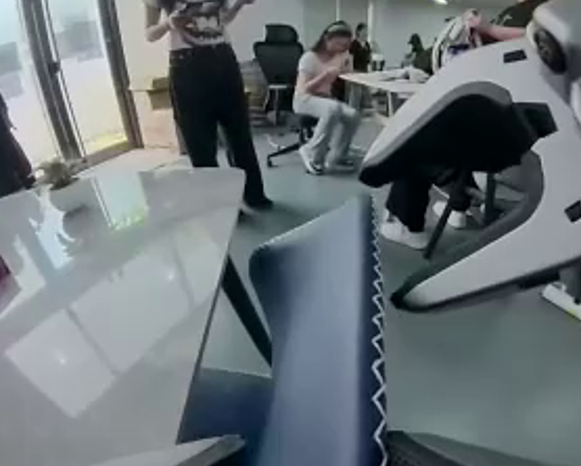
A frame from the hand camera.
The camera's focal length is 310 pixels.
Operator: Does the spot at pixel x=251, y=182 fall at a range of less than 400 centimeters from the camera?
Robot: yes
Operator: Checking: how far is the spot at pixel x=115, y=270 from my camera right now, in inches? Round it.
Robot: about 13 inches
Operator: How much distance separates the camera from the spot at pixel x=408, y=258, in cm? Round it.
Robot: about 153 centimeters
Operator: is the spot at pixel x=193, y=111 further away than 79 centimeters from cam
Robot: yes
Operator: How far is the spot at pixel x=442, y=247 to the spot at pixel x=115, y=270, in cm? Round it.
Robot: about 158 centimeters
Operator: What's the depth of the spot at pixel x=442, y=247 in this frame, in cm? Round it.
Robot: about 155 centimeters
